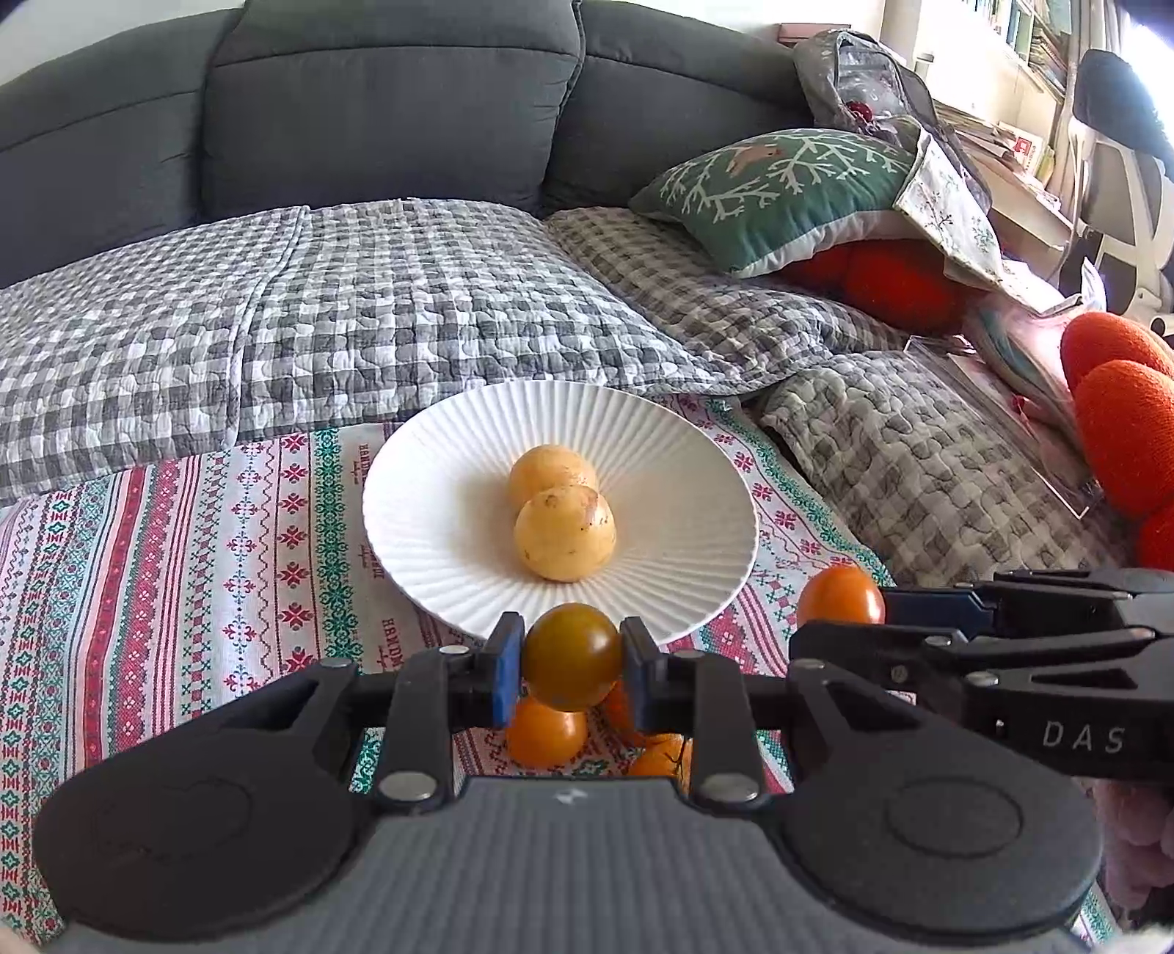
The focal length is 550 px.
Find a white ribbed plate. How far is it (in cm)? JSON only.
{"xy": [438, 518], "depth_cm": 29.2}
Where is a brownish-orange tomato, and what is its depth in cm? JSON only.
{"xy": [572, 654], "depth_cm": 13.7}
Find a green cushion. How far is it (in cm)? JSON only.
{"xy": [772, 200], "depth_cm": 46.7}
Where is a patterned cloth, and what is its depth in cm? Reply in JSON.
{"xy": [927, 485], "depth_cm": 32.8}
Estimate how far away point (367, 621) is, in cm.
25.8
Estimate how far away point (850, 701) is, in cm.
8.0
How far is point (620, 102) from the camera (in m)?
0.713
